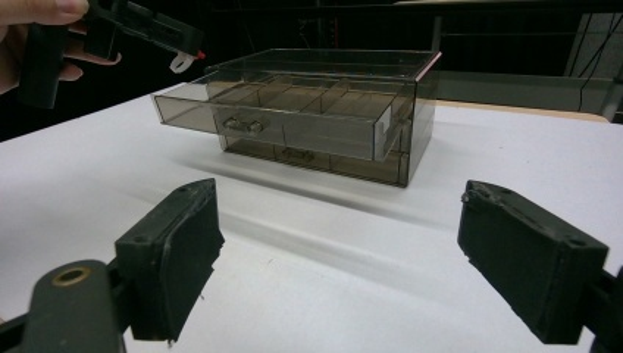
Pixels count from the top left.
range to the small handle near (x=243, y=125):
0.26 metres
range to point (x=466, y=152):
0.36 metres
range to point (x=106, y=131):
0.51 metres
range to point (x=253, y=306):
0.20 metres
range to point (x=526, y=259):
0.07 metres
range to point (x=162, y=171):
0.38 metres
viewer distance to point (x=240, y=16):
1.31 metres
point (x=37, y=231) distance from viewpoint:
0.29 metres
